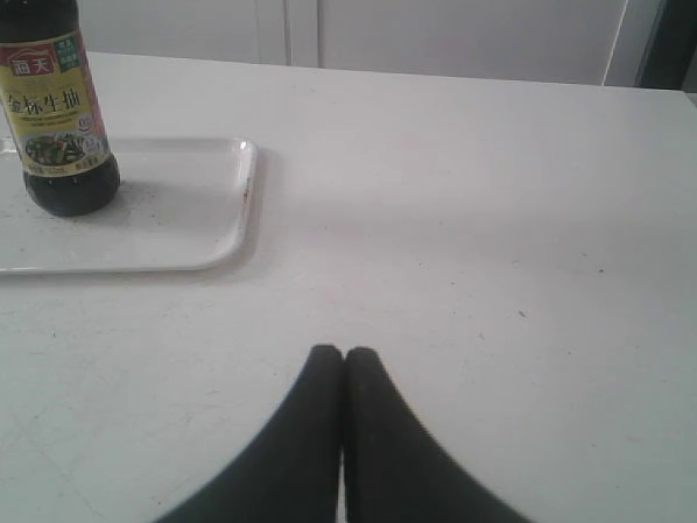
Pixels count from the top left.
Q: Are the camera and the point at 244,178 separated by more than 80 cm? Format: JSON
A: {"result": false}
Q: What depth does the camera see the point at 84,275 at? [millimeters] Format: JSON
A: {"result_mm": 388}
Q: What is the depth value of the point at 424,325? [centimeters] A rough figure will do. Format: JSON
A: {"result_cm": 36}
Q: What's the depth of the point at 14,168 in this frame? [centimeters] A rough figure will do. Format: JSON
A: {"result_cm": 50}
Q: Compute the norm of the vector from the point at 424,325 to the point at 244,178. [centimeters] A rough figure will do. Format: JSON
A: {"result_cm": 22}
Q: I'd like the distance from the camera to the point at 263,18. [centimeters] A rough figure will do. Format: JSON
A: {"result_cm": 112}
